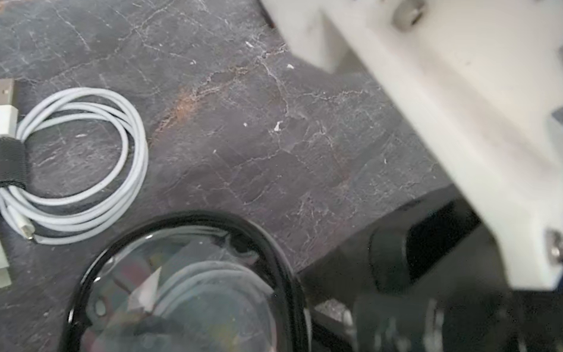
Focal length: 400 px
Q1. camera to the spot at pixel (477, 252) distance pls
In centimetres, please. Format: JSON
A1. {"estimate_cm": 6}

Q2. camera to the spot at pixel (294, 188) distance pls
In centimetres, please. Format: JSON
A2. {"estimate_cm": 23}

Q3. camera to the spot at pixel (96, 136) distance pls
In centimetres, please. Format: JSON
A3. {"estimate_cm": 21}

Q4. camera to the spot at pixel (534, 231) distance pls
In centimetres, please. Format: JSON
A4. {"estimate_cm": 6}

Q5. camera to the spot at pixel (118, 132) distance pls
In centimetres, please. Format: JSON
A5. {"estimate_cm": 21}

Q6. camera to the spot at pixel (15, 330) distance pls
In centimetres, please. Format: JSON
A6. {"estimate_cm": 16}

